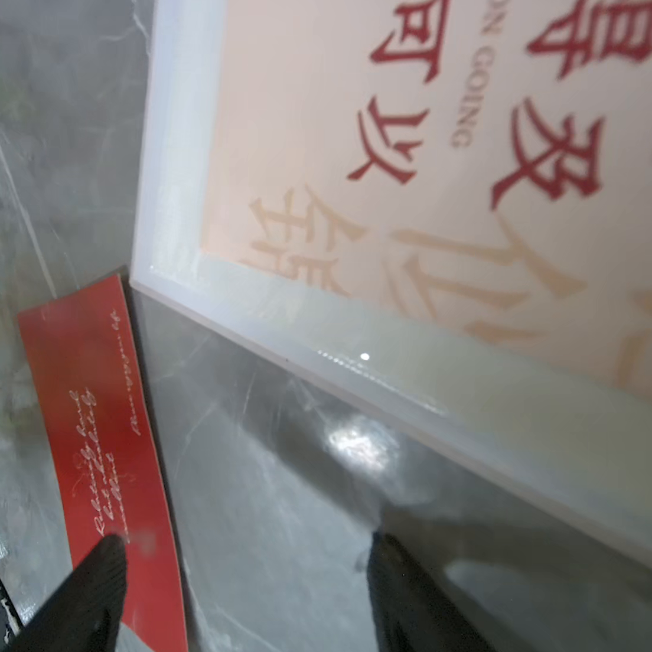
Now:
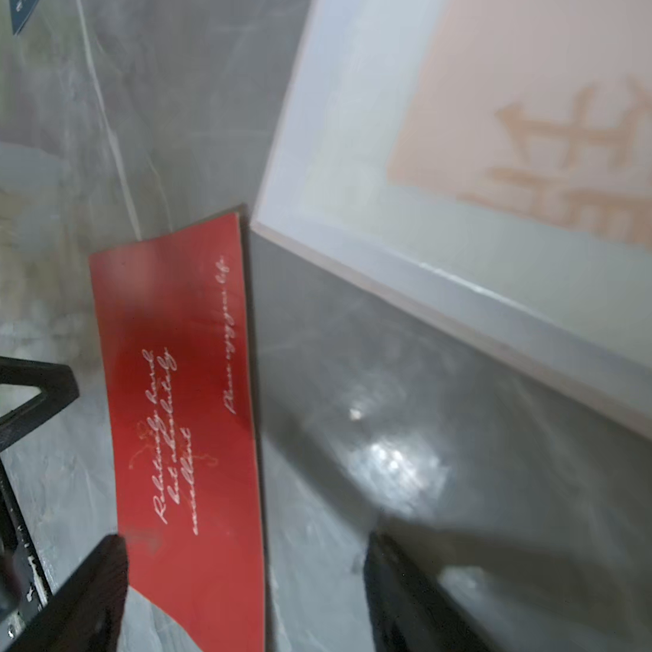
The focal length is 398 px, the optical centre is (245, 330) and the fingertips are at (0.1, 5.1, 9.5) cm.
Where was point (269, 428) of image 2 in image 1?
[166, 443]
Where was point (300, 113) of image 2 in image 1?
[148, 198]
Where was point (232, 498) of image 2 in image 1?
[149, 507]
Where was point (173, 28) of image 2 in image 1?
[58, 127]
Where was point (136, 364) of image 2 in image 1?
[66, 404]
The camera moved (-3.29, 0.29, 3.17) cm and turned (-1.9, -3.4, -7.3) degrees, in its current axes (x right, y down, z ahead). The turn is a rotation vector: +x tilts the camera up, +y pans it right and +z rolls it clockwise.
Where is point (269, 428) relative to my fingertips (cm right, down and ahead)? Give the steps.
In image 1: (166, 443)
Lens distortion: small
Without the rotation = (166, 443) rotated by (1.9, 3.4, 7.3) degrees = (178, 419)
Parallax in x = 178 − 269 = -91 px
Pixels from centre = 178 − 245 = -67 px
Depth = (focal length × move right − pixels from centre × move ahead) ÷ parallax = (398 × (-3.29) − (-67) × 3.17) ÷ (-91) = (-1309.42 − (-212.39)) ÷ (-91) = -1097.03 ÷ (-91) = 12.1 cm
Right of the camera ≈ 0.7 cm
Down from the camera ≈ 2.8 cm
Offset = (right, down, depth) − fingertips = (0.7, 2.8, 12.1) − (0.1, 5.1, 9.5) = (0.6, -2.3, 2.6) cm
Is that point where the fingertips would close? no
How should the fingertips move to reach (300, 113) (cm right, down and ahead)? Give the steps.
In image 1: (148, 198)
Lens distortion: small
Without the rotation = (148, 198) rotated by (1.9, 3.4, 7.3) degrees = (190, 175)
Parallax in x = 190 − 300 = -110 px
Pixels from centre = 190 − 245 = -55 px
Depth = (focal length × move right − pixels from centre × move ahead) ÷ parallax = (398 × (-3.29) − (-55) × 3.17) ÷ (-110) = (-1309.42 − (-174.35)) ÷ (-110) = -1135.07 ÷ (-110) = 10.3 cm
Right of the camera ≈ 1.4 cm
Down from the camera ≈ -5.2 cm
Offset = (right, down, depth) − fingertips = (1.4, -5.2, 10.3) − (0.1, 5.1, 9.5) = (1.3, -10.3, 0.8) cm
Is that point where the fingertips would close? no
